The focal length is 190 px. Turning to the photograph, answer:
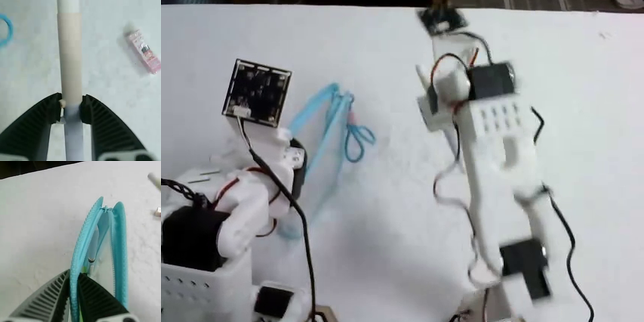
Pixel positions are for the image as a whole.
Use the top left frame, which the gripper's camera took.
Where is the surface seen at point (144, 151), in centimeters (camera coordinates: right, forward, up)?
(2.8, 8.4, -3.1)

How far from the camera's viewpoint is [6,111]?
0.258 metres

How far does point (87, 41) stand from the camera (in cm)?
24.6

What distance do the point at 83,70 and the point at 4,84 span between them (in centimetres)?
10.5

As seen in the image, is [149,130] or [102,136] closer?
[102,136]

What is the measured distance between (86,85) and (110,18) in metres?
0.092

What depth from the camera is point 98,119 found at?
110 millimetres

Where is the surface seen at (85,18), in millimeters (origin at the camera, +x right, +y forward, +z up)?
(6, 240, 78)

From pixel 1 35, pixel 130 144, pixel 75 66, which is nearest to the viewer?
pixel 130 144

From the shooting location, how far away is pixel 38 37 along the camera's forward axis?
0.796ft

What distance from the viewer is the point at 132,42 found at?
24.8cm

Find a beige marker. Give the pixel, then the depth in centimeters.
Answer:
(68, 48), 11.8 centimeters

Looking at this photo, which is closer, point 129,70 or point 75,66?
point 75,66

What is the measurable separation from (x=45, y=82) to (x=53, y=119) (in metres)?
0.143

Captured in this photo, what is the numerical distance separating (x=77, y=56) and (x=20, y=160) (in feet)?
0.219

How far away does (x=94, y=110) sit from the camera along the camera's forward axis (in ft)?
0.387

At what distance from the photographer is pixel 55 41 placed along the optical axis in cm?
24.4

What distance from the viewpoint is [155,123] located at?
0.268m
